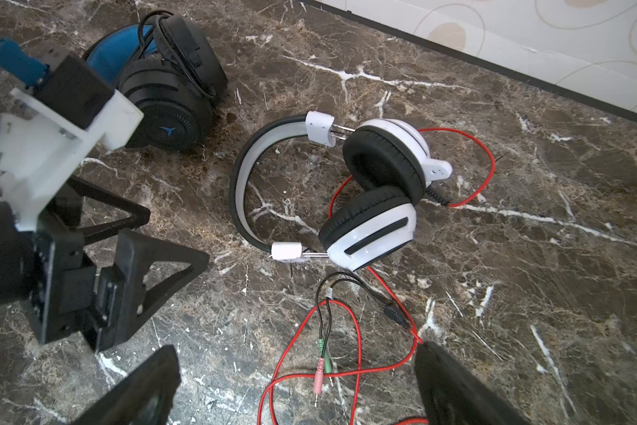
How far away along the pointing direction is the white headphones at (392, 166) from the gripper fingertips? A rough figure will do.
Around 0.17 m forward.
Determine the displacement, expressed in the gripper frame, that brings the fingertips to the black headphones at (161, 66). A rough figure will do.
That's 0.15 m to the left, 0.10 m up and 0.25 m forward.
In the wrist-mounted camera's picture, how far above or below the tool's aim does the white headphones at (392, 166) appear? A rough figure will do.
0.02 m up.
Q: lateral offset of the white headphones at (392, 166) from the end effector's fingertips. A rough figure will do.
Roughly 0.09 m to the right.
